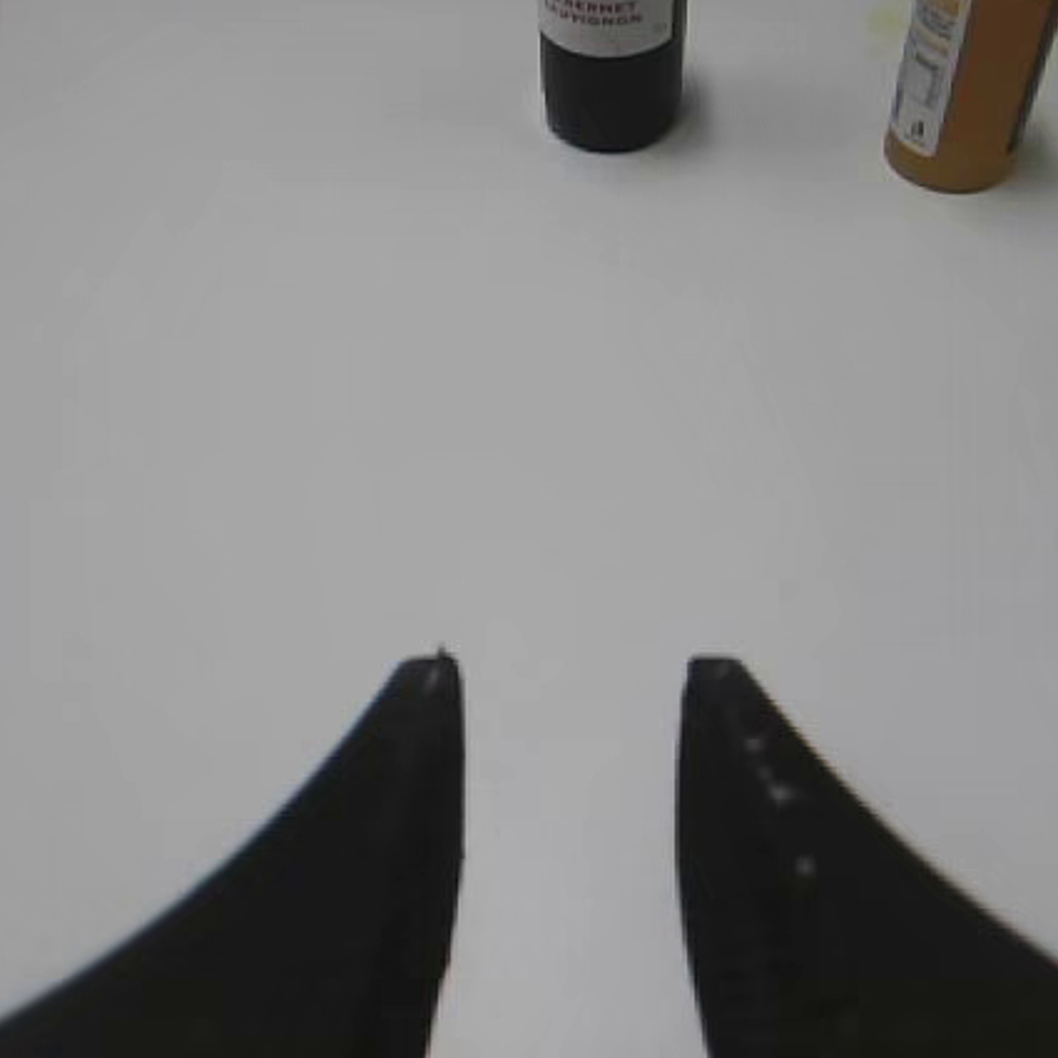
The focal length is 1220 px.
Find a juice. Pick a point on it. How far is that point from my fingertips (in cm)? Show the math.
Where the fingertips would meet: at (570, 754), depth ~ 12.0 cm
Juice: at (994, 26), depth ~ 43.7 cm
Forward = object depth - fingertip depth = 43.7 - 12.0 = 31.7 cm
Right of the fingertips ~ 15.6 cm
Down from the fingertips ~ -17.4 cm
Total distance = sqrt(forward**2 + right**2 + down**2) = sqrt(31.7**2 + 15.6**2 + (-17.4)**2) = 39.4 cm
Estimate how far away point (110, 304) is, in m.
0.49
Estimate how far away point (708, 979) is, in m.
0.10
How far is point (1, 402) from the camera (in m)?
0.46
